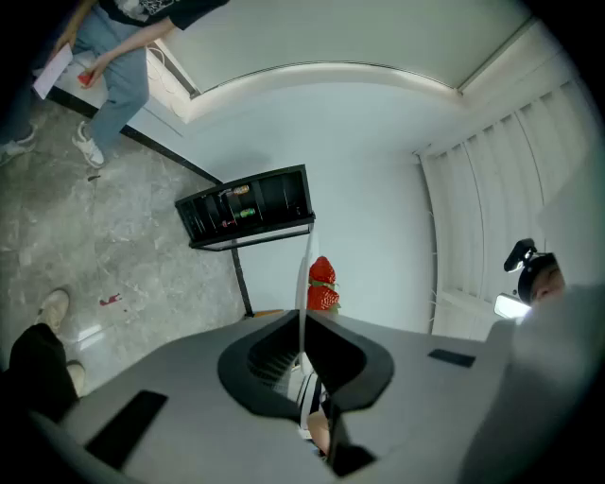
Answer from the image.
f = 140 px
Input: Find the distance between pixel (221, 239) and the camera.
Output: 39.5 inches
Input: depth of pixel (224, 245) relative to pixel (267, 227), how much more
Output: 15.6 inches
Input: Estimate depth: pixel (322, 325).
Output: 3.2 inches
